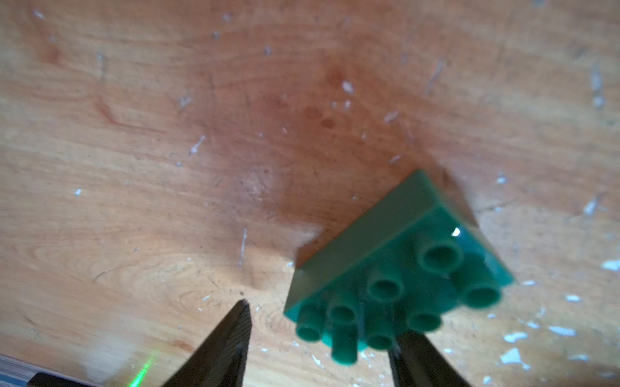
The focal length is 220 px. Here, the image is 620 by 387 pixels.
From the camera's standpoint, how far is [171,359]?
15.5cm

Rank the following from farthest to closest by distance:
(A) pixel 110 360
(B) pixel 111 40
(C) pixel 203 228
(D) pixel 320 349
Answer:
(A) pixel 110 360
(D) pixel 320 349
(C) pixel 203 228
(B) pixel 111 40

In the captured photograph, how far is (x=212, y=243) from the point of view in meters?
0.09

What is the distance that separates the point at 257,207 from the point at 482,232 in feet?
0.26

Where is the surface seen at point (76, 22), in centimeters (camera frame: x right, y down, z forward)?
(-6.8, -4.4, 6.2)

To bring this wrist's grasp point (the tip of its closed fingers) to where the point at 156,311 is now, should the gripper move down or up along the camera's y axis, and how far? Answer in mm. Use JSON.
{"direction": "down", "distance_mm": 18}

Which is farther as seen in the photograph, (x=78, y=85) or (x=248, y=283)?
(x=248, y=283)

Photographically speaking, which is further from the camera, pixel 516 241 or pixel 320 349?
pixel 320 349

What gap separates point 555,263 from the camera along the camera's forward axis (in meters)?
0.07

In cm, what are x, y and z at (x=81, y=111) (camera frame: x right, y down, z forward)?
(-8.0, -2.5, 7.5)

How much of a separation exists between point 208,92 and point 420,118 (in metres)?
0.06

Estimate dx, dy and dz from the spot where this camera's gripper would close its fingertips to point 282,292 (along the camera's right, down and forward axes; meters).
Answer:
(-0.015, -0.004, 0.007)

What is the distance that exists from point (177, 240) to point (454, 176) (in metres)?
0.11

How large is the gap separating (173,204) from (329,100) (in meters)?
0.07

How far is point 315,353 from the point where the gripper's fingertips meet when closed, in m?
0.04

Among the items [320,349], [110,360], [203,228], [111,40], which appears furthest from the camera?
[110,360]

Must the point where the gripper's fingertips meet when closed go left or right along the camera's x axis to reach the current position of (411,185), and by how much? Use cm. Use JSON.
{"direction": "right", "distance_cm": 2.9}

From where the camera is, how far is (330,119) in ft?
0.21

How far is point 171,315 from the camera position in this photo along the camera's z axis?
12.8cm

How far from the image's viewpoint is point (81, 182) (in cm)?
9.0

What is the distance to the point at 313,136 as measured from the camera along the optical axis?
0.07 meters

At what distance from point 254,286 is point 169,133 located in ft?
0.23

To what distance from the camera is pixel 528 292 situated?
8.0 cm

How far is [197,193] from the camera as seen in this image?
0.273 ft

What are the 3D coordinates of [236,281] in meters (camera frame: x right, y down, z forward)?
(-0.037, 0.042, 0.103)

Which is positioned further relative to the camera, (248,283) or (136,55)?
(248,283)

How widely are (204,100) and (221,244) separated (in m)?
0.06
